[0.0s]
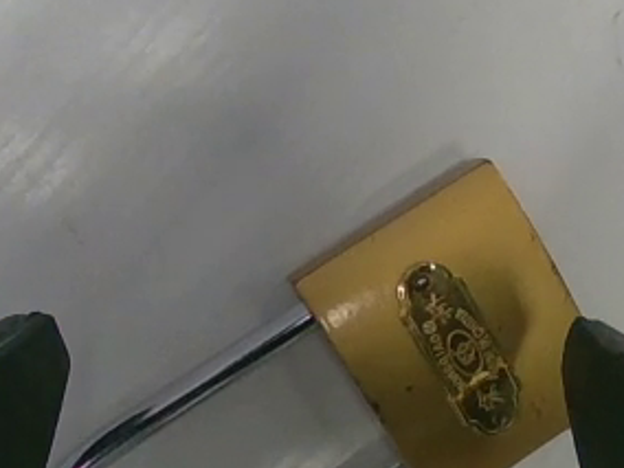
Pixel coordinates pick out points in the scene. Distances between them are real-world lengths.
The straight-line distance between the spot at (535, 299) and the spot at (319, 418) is 0.049 m.
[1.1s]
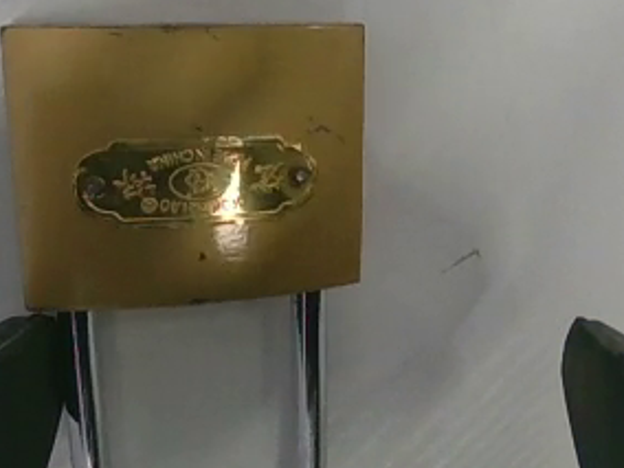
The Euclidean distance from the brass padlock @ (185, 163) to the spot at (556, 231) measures 0.080 m.
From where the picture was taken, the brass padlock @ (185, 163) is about 0.135 m away.
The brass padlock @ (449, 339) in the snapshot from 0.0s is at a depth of 0.161 m.
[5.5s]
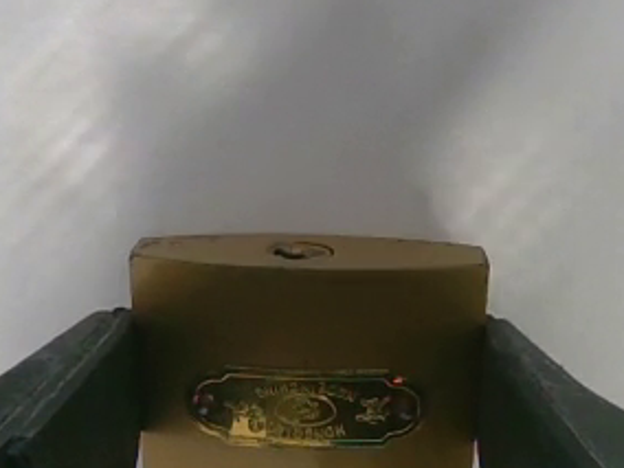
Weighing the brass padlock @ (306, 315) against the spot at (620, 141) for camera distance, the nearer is the brass padlock @ (306, 315).
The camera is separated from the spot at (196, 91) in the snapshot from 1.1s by 0.134 m.
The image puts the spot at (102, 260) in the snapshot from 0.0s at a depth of 0.163 m.
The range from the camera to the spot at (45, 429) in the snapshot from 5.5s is 0.096 m.
